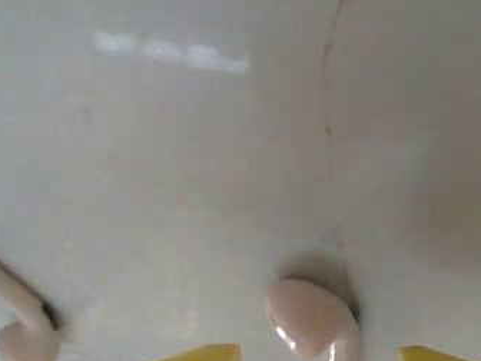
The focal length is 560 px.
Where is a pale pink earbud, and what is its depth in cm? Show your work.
Pixel: (311, 320)
Endpoints: (295, 354), (341, 301)
Size in pixels = sqrt((341 - 295)**2 + (354 - 301)**2) = 70 px
Physical size ~ 1.4 cm
Distance from the camera = focal length * physical size / size in pixels = 560 * 1.4 / 70 = 11.2 cm
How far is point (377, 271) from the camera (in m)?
0.109
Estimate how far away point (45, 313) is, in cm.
14.2
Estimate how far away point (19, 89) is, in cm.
10.1
